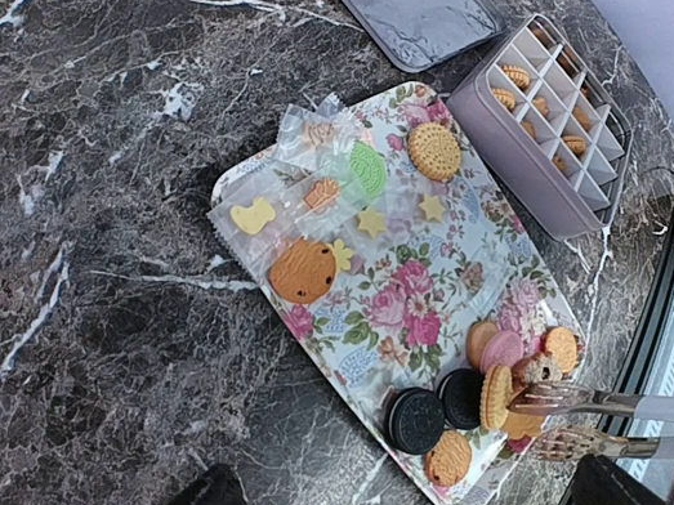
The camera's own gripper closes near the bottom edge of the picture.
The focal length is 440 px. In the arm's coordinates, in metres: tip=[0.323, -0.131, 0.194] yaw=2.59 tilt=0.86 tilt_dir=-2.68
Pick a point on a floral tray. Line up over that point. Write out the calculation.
Floral tray: at (384, 333)
Where the gripper would land: (249, 419)
Error right in the picture ≈ 0.089 m
Error up in the picture ≈ 0.058 m
Picture right, in the arm's axes = (cos(yaw), sin(yaw)) = (cos(2.59), sin(2.59)) = (-0.852, 0.524)
Picture up, in the arm's axes = (-sin(yaw), cos(yaw)) = (-0.524, -0.852)
Move = error right × picture right + error up × picture up = 0.089 × (-0.852, 0.524) + 0.058 × (-0.524, -0.852) = (-0.106, -0.003) m
Target = tip + move = (0.323, -0.131) + (-0.106, -0.003) = (0.217, -0.134) m
Distance to move = √((-0.106)² + (-0.003)²) = 0.106 m
Lined up already (within 0.02 m)? 0.106 ≥ 0.02, so no
